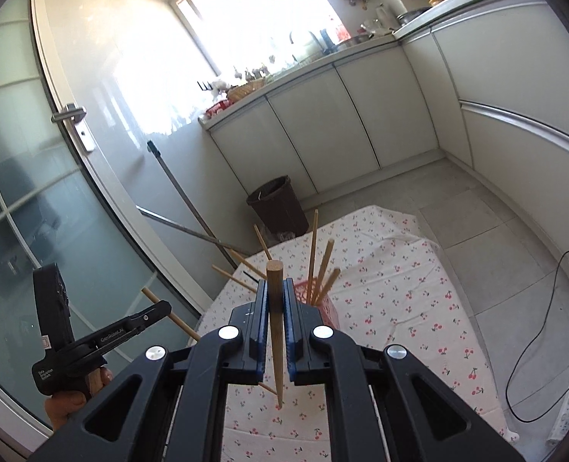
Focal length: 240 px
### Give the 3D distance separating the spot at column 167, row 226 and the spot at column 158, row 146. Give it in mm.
366

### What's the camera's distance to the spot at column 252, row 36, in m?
1.389

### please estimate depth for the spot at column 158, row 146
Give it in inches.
34.1

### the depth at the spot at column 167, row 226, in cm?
80.3

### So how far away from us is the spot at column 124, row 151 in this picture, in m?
0.690

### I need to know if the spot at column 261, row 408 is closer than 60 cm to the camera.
yep

